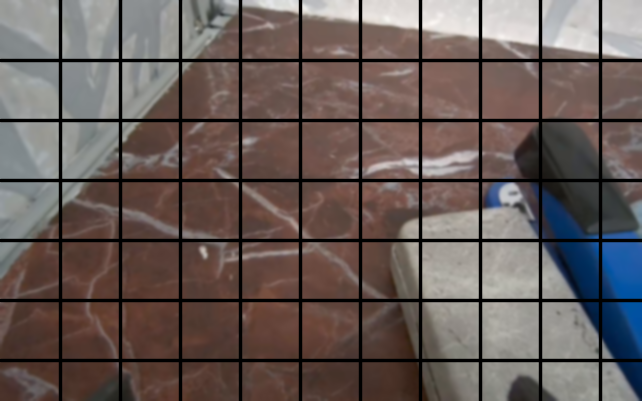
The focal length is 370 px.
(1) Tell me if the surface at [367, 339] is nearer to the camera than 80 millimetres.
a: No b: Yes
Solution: a
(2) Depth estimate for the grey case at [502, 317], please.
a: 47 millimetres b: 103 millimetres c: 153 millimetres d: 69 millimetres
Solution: c
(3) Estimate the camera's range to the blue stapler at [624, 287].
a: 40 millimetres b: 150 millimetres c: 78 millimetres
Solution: b
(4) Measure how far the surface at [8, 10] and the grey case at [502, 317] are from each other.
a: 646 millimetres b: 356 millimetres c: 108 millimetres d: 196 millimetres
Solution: b
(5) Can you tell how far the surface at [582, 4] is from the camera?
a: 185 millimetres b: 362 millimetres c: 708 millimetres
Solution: b
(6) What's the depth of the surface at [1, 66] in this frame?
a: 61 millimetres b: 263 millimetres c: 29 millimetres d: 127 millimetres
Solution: b
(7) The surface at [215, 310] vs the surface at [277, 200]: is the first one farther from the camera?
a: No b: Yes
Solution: a
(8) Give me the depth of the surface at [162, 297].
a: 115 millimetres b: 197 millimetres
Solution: b
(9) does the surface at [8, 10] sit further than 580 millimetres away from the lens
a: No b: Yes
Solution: a
